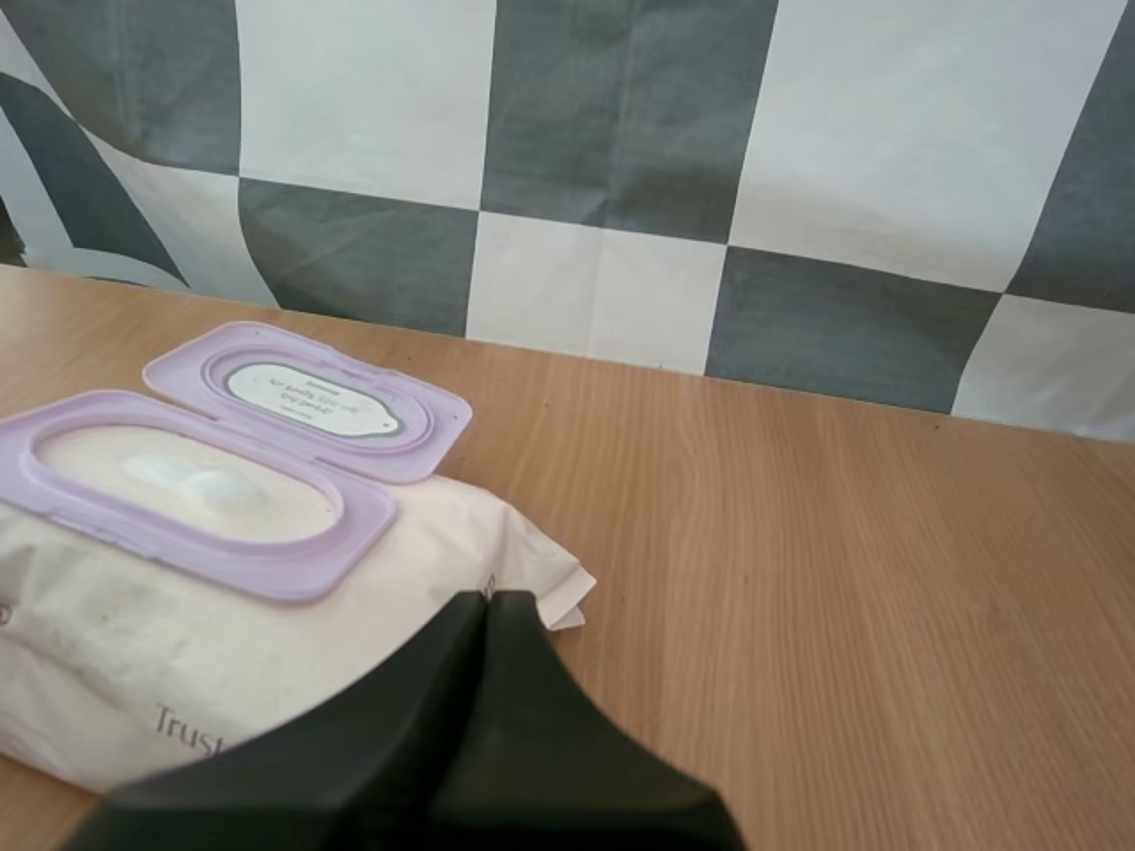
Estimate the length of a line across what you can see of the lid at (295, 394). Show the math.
True size ≈ 11.0 cm
Endpoints: (175, 349), (447, 451)
Apparent size = √((447 - 175)² + (451 - 349)²) = 290 px
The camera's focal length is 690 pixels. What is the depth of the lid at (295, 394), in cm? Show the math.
Depth = focal length · true size / apparent size = 690 · 11.0 / 290 = 26.2 cm
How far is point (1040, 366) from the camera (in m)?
0.401
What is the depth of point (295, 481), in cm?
21.5
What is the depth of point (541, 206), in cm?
42.1
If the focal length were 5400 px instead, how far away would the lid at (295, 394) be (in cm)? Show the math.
Depth = focal length · true size / apparent size = 5400 · 11.0 / 290 = 204.8 cm
